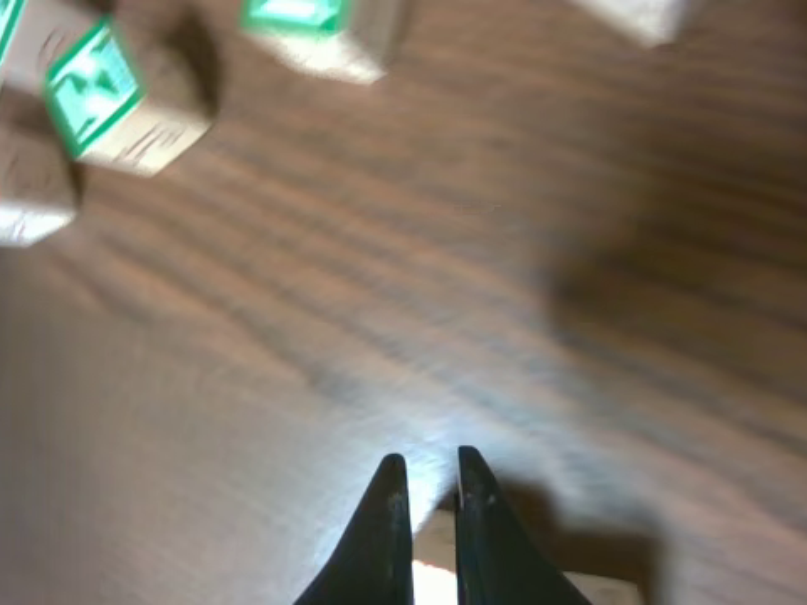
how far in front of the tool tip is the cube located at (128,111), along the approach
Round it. Around 4 in to go.
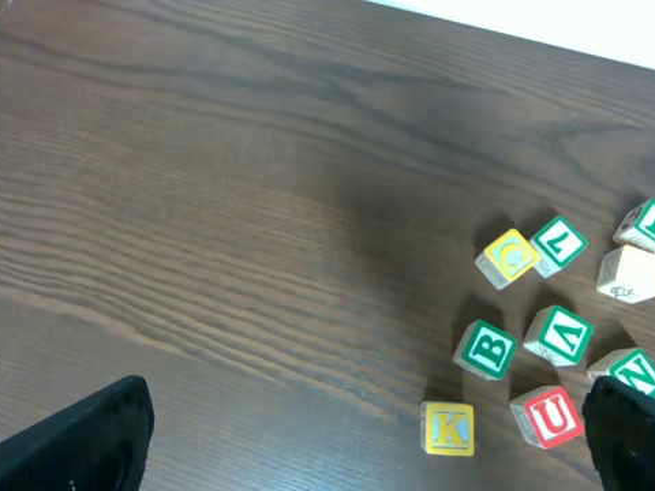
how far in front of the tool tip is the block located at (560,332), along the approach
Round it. Around 7 in to go.
